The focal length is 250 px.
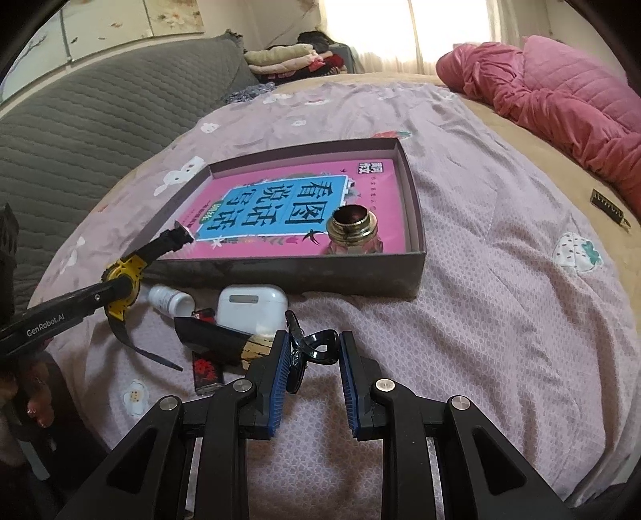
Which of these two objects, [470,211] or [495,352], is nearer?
[495,352]

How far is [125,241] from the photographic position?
0.319m

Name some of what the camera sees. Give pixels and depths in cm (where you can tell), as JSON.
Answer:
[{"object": "black lighter", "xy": [206, 372], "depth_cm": 15.1}, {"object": "black hair clip", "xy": [317, 346], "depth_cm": 11.7}, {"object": "grey headboard", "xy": [80, 132]}, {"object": "small white bottle", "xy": [170, 298], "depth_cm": 18.8}]

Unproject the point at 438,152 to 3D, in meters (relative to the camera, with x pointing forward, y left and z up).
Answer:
(0.296, -0.177, 0.178)

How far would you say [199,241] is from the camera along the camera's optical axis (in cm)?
25.1

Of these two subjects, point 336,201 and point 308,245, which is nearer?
point 308,245

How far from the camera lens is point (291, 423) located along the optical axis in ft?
0.408

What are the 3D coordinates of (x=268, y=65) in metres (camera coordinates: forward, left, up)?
(1.331, 0.356, 1.561)

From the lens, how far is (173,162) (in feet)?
1.644

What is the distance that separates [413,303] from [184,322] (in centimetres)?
16.1

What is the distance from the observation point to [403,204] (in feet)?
0.712

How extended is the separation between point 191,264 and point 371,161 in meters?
0.252

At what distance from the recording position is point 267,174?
0.332 m

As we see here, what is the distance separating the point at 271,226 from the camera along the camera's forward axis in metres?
0.236

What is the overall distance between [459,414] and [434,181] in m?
0.244

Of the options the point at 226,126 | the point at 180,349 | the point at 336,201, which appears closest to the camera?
the point at 180,349

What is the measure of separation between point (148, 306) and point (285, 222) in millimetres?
165

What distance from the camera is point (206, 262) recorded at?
174mm
